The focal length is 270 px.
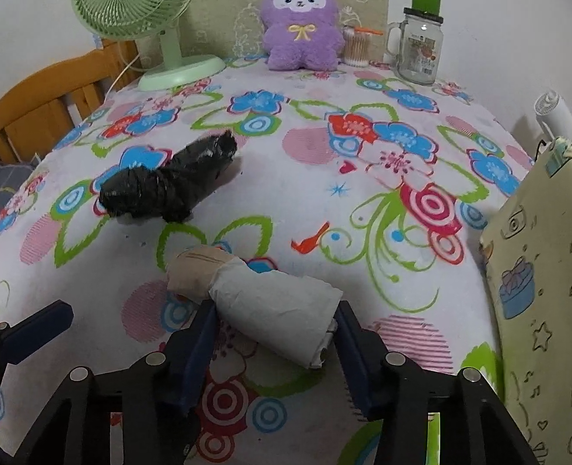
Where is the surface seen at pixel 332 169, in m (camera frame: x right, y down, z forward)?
(0.037, -0.050, 0.207)

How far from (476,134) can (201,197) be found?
341 mm

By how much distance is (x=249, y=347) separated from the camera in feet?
0.394

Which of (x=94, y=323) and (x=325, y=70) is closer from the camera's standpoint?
(x=94, y=323)

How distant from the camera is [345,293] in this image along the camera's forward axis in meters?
0.138

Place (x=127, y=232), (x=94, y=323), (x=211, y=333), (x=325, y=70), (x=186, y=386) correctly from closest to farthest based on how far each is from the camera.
(x=186, y=386)
(x=211, y=333)
(x=94, y=323)
(x=127, y=232)
(x=325, y=70)

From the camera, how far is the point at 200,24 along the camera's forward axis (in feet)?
1.410

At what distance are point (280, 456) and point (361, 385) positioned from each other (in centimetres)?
5.7

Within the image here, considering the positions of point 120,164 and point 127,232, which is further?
point 120,164

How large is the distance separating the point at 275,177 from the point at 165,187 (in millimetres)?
82

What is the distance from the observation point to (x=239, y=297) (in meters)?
0.109

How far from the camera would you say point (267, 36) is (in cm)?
36.8

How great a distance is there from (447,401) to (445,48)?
26.60 inches

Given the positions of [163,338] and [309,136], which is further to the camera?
[309,136]

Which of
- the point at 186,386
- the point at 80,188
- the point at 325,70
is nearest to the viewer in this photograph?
the point at 186,386

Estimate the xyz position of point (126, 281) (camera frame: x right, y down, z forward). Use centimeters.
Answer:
(-9.9, 3.0, 14.3)

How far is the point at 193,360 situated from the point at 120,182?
0.408ft

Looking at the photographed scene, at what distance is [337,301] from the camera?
0.108m

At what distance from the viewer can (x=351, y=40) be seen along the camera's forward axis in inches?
15.46

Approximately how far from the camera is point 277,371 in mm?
112

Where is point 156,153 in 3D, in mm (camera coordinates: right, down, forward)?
(-125, -78, 232)

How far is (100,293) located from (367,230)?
0.176 m

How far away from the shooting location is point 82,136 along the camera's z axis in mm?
292
